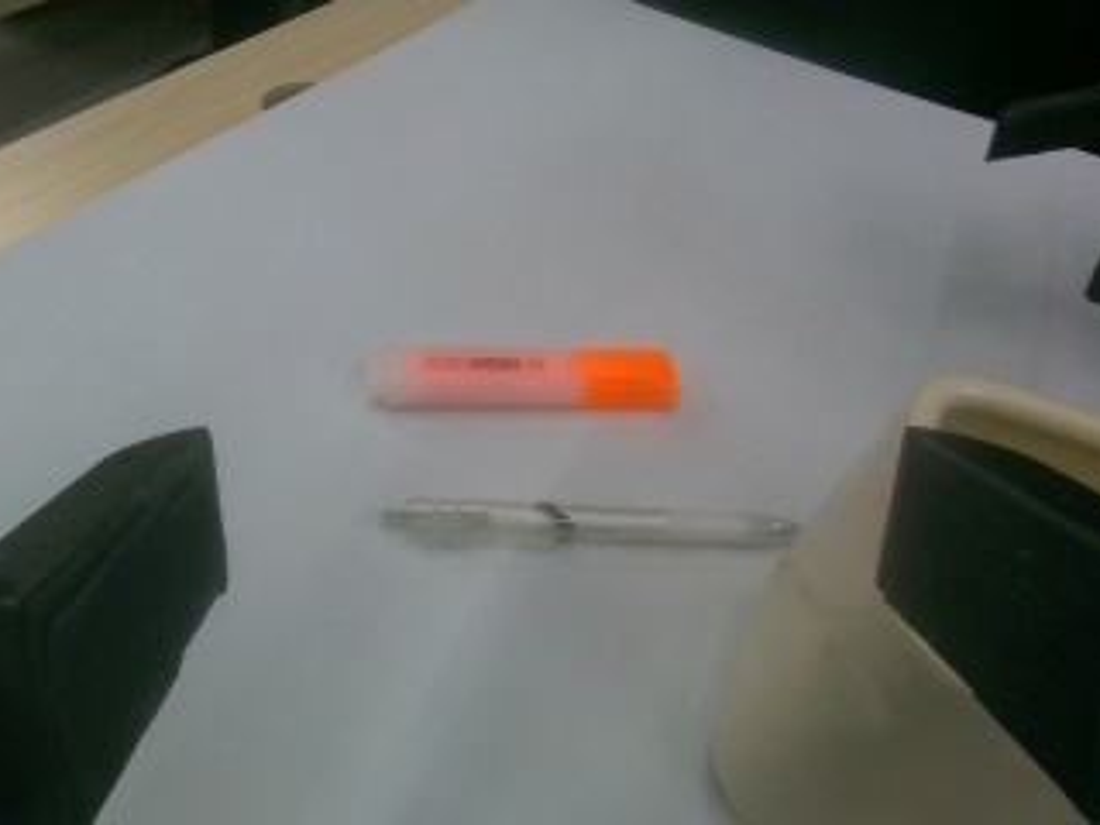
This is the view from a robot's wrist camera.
Measure the width of the highlighter @ (527, 383) from the image. Use mm. Answer in a sentence. -> The highlighter @ (527, 383) is roughly 23 millimeters across.
From end to end, how long is the highlighter @ (527, 383) (mm)? Answer in a sentence. -> Based on the photo, the length of the highlighter @ (527, 383) is estimated at 118 millimeters.
which one is more distant the pen @ (589, 524) or the cup @ (850, 689)
Answer in a sentence. -> Between the cup @ (850, 689) and the pen @ (589, 524), the one that lies farther from the camera is the pen.
Next, the distance between the cup @ (850, 689) and the highlighter @ (527, 383). Use mm. Answer in a sentence. -> The estimated distance from the highlighter @ (527, 383) to the cup @ (850, 689) is 162 millimeters.
